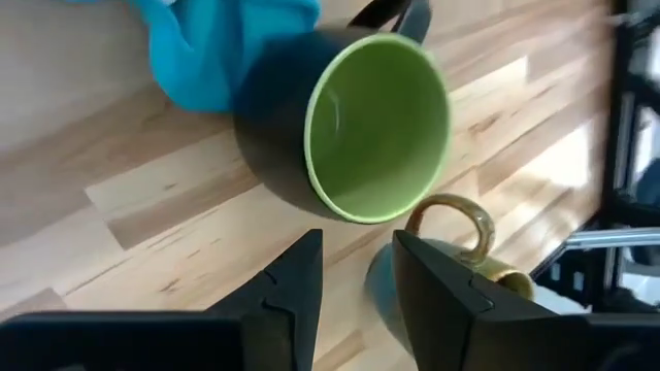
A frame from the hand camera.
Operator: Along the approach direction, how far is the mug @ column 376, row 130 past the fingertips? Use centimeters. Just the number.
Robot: 12.5
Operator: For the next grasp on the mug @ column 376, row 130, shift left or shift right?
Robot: right
